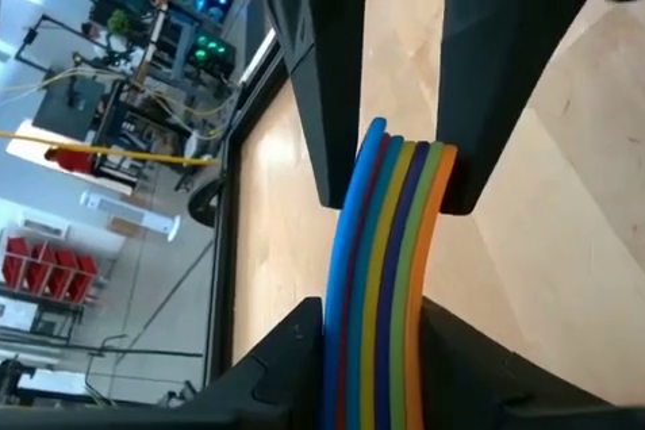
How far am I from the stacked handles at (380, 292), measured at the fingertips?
0.021 meters

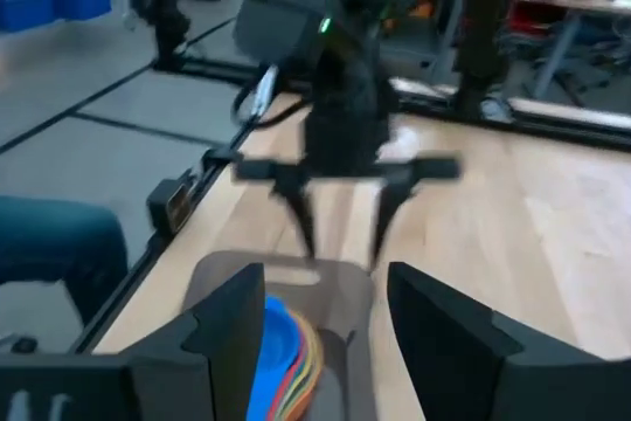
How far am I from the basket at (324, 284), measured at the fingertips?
0.276 meters

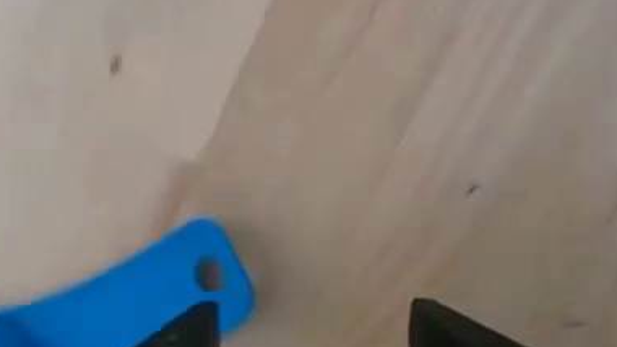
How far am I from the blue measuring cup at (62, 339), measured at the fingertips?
0.091 meters

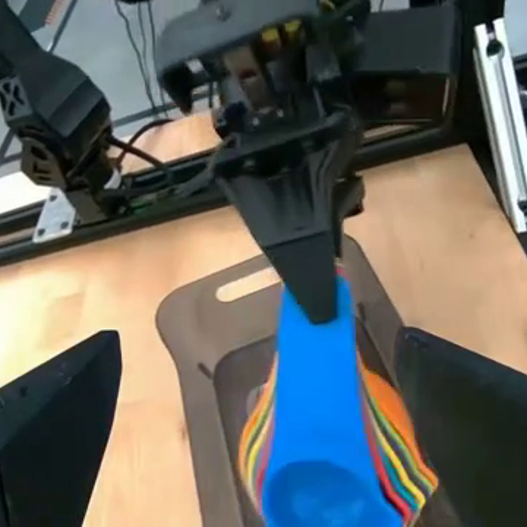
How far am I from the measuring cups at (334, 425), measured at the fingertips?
0.107 meters

